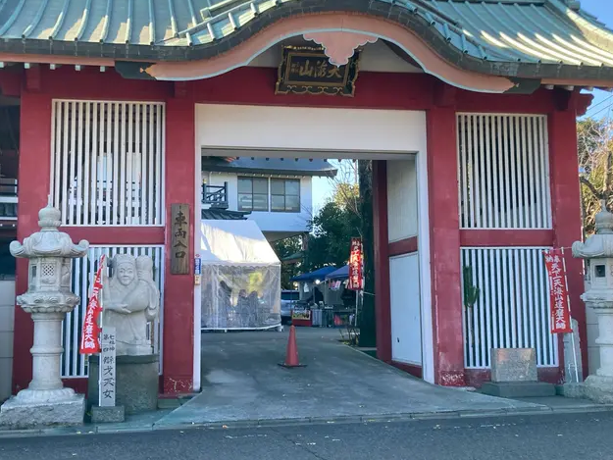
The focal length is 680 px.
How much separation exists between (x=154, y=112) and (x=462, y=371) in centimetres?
668

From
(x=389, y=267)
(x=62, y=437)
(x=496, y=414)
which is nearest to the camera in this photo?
(x=62, y=437)

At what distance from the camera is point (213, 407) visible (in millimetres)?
9767

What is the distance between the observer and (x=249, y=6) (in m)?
10.5

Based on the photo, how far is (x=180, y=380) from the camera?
10609 millimetres

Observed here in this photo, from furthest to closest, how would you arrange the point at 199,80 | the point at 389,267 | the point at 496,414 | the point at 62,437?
the point at 389,267
the point at 199,80
the point at 496,414
the point at 62,437

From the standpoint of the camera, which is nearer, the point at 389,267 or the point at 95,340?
the point at 95,340

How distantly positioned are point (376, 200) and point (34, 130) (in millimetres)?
7033

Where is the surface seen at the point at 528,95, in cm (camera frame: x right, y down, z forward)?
(391, -238, 1224)

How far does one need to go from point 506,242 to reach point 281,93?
466 cm

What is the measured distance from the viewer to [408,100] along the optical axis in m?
12.0

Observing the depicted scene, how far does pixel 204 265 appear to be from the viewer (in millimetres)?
22699

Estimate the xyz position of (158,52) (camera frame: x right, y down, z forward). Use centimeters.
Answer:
(-212, -254, 969)

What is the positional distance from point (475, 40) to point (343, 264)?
2372cm

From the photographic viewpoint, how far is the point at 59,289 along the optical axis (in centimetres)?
871

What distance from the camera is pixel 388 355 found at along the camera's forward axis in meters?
14.0

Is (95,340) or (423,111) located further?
(423,111)

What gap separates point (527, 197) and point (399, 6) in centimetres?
428

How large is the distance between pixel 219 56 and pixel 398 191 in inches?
197

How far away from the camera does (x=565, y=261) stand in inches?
470

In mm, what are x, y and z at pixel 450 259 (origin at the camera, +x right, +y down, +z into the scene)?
(2433, 497, 11654)

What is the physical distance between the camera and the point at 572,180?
12.2 metres

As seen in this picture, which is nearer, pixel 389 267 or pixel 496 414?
pixel 496 414
